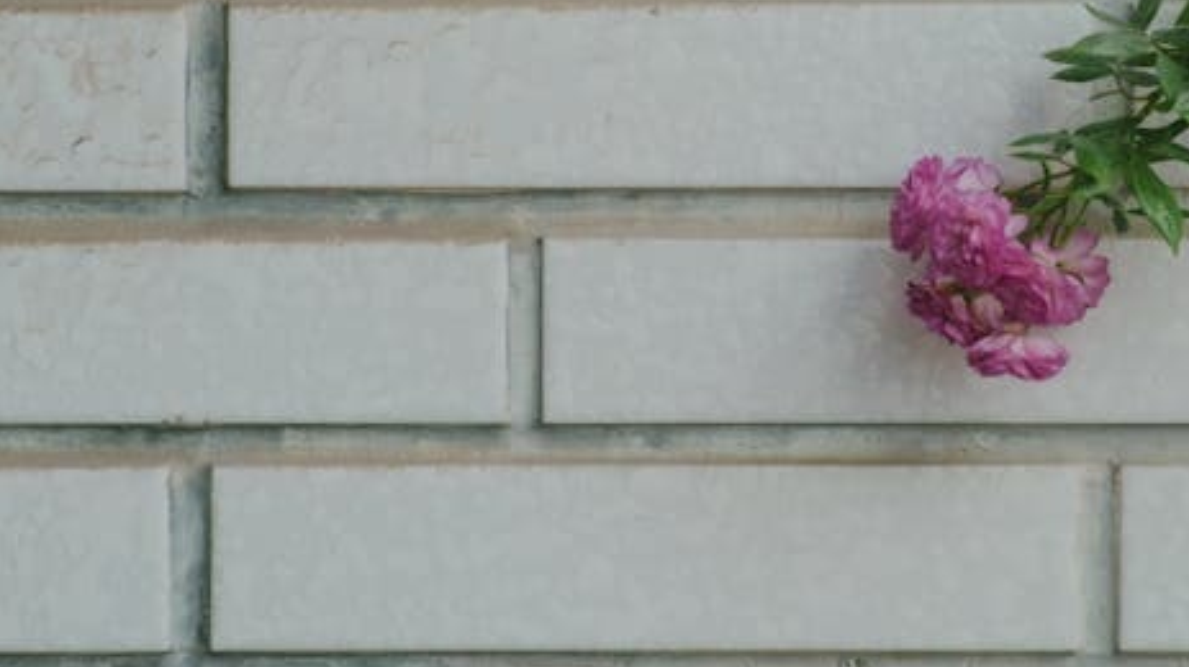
- Guess how far the point at [1023, 552] is from the lens.
A) 146.5 centimetres
B) 47.7 centimetres
C) 83.6 centimetres
D) 256.7 centimetres
- C
- At what distance from the camera does the rose bloom cluster at pixel [989, 268] appear?
A) 79.7 centimetres
B) 155.4 centimetres
- A
- What is the distance between the camera and the point at [676, 424]?
A) 28.4 centimetres
B) 48.8 centimetres
C) 83.8 centimetres
- C
- How far back from the lens is the point at [114, 529]?
A) 49.8 centimetres
B) 83.5 centimetres
- B
- what's the real distance the rose bloom cluster at pixel [989, 268] to the point at [1023, 552]
A) 1.1 centimetres
B) 4.3 centimetres
C) 8.8 centimetres
D) 2.1 centimetres
- C
- What's the range from the camera to the point at [656, 309]?
A) 59.1 centimetres
B) 83.6 centimetres
- B
- How far is the point at [676, 424] from the point at [656, 309]?
A) 1.0 centimetres
B) 3.2 centimetres
C) 1.8 centimetres
D) 0.5 centimetres
- B
